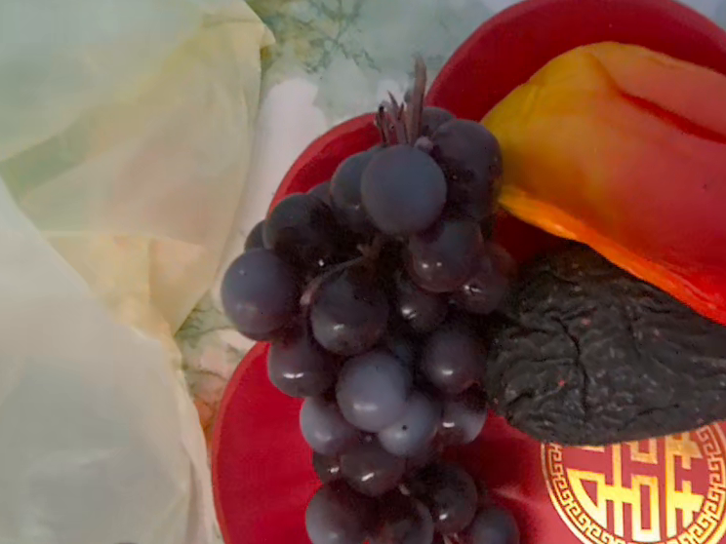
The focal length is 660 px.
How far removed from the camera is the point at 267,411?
9.11 inches

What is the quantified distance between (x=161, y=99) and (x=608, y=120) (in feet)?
0.583

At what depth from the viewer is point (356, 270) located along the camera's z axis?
16.0cm

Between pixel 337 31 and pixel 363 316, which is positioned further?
pixel 337 31

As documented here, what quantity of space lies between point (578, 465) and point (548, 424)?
54 mm

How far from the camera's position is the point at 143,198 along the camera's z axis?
0.248 m

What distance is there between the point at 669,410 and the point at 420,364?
63mm

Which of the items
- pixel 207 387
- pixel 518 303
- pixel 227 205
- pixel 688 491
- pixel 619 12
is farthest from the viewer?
pixel 207 387

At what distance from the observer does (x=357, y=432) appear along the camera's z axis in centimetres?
17.1

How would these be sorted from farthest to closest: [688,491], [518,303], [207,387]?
1. [207,387]
2. [688,491]
3. [518,303]

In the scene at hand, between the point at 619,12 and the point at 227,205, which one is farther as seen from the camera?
the point at 227,205

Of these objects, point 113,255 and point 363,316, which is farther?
point 113,255

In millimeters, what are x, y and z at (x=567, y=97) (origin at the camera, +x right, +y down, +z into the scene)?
(48, -38, 144)

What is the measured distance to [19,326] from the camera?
6.07 inches

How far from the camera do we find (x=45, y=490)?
0.167 meters

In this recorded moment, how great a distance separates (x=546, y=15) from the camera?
0.156m

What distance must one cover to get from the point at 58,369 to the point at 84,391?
0.033ft

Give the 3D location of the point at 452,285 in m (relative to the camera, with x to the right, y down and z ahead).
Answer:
(0.021, 0.002, 0.147)

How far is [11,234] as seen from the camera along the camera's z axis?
152mm

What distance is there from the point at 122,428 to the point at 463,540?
0.104m

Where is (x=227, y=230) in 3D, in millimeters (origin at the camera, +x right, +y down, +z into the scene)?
(-53, -17, 279)

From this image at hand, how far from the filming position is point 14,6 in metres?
0.224

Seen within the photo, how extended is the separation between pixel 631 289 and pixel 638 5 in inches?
2.51
